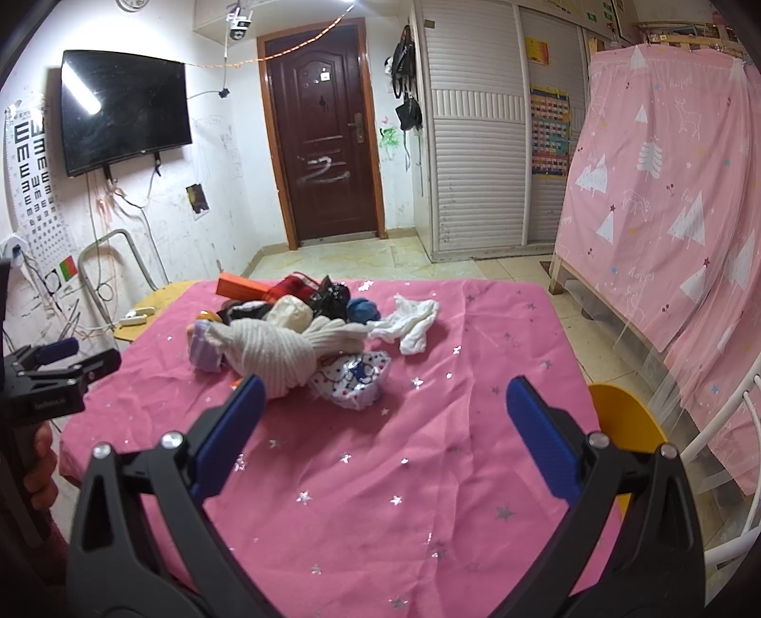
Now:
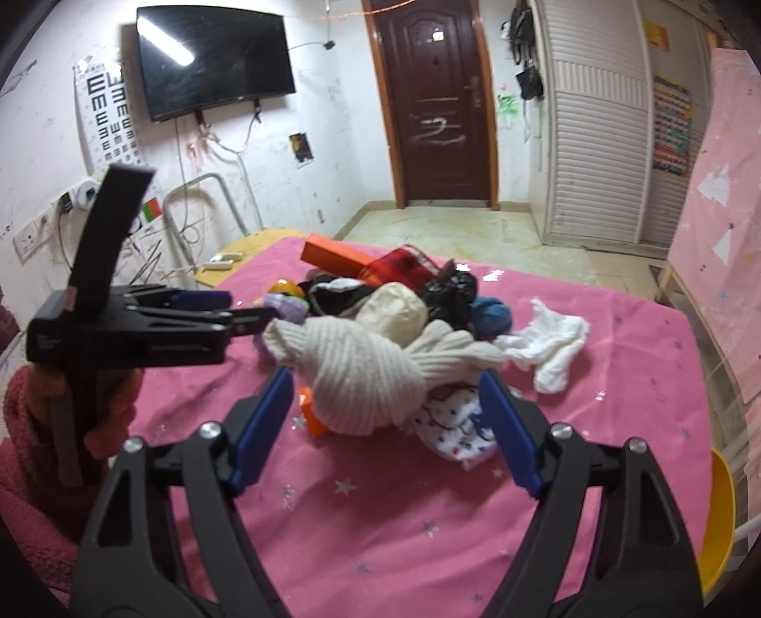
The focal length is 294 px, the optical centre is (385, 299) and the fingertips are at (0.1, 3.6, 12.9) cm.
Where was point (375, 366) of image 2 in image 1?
[279, 342]
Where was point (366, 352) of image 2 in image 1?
[272, 334]
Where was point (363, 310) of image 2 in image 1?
[268, 319]
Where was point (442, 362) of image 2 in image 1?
[324, 336]
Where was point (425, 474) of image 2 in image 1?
[332, 421]
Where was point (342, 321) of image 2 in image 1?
[255, 320]
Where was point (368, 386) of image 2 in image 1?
[276, 354]
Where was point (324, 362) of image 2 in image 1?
[247, 342]
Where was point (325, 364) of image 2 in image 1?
[248, 343]
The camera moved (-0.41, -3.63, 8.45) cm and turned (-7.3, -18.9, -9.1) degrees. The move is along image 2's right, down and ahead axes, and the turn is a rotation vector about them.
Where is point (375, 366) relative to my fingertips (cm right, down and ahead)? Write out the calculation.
In image 1: (279, 342)
Lens distortion: small
With the camera's turn undone = (279, 342) rotated by (7.3, 18.9, 9.1) degrees = (378, 294)
Shift in y = 294 − 366 = -72 px
Pixels from centre = 294 − 299 = -5 px
Depth = (focal length × move down − pixels from centre × move ahead) / shift = (294 × (-3.63) − (-5) × 8.45) / (-72) = (-1067.22 − (-42.25)) / (-72) = -1024.97 / (-72) = 14.2 cm
Right of the camera = (x − centre x) × depth / focal length = (375 − 385) × 14.2 / 294 = -0.5 cm
Down from the camera = (y − centre y) × depth / focal length = (366 − 299) × 14.2 / 294 = 3.2 cm
From the fingertips = (right, down, depth) − fingertips = (-0.5, 3.2, 14.2) − (0.1, 3.6, 12.9) = (-0.6, -0.4, 1.3) cm
Between the fingers? maybe
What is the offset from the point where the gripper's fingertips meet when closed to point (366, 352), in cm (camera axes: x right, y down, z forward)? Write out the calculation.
In image 1: (272, 334)
Lens distortion: small
With the camera's turn undone = (272, 334) rotated by (7.3, 18.9, 9.1) degrees = (373, 286)
Shift in y = 286 − 352 = -66 px
Pixels from centre = 286 − 299 = -13 px
Depth = (focal length × move down − pixels from centre × move ahead) / shift = (294 × (-3.63) − (-13) × 8.45) / (-66) = (-1067.22 − (-109.85)) / (-66) = -957.37 / (-66) = 14.5 cm
Right of the camera = (x − centre x) × depth / focal length = (366 − 385) × 14.5 / 294 = -0.9 cm
Down from the camera = (y − centre y) × depth / focal length = (352 − 299) × 14.5 / 294 = 2.6 cm
From the fingertips = (right, down, depth) − fingertips = (-0.9, 2.6, 14.5) − (0.1, 3.6, 12.9) = (-1.0, -1.0, 1.6) cm
Between the fingers? no
